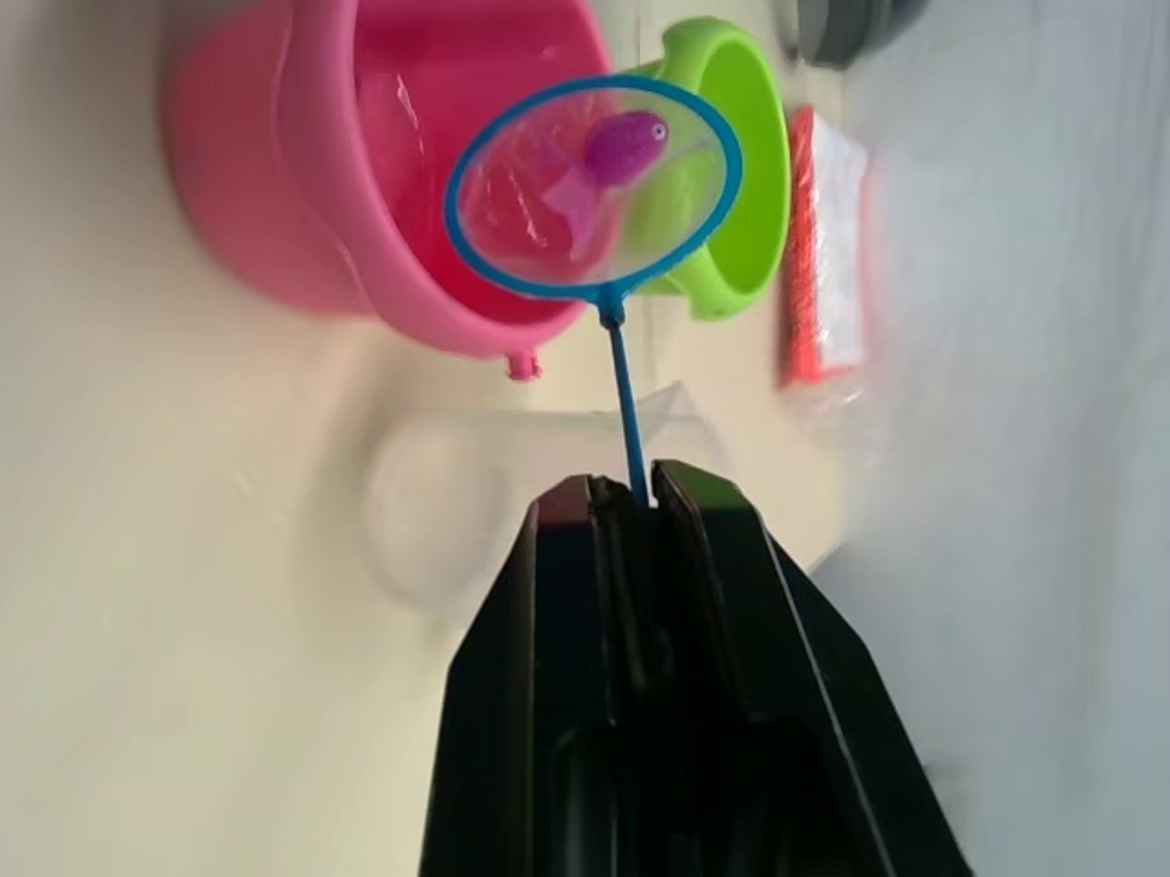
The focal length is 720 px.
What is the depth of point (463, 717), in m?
0.061
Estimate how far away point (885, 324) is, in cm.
71.0
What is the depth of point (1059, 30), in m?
0.588
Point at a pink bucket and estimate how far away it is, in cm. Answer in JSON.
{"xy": [322, 117], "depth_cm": 15.2}
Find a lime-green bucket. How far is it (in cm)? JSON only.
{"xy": [713, 59], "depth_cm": 28.5}
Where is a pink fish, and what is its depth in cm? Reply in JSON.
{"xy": [627, 141], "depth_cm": 17.8}
